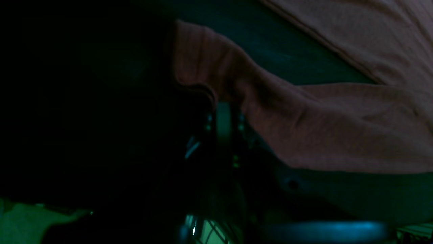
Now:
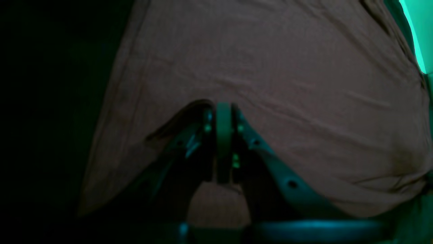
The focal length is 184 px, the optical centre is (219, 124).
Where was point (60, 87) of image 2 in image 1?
out of view
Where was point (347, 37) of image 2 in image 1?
out of view
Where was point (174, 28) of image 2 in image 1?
out of view
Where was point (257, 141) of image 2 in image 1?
on the gripper
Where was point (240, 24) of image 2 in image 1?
out of view
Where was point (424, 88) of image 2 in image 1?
out of view
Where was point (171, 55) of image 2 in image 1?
out of view
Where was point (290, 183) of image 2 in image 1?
on the gripper
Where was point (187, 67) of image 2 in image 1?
out of view
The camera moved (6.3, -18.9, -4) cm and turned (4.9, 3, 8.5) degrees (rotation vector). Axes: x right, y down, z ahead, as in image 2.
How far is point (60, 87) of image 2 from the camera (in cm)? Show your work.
Same point in image 1: out of view, so can't triangulate
Depth ≈ 16.5 cm
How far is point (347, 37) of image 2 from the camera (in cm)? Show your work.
Same point in image 1: out of view, so can't triangulate
Depth ≈ 35.5 cm
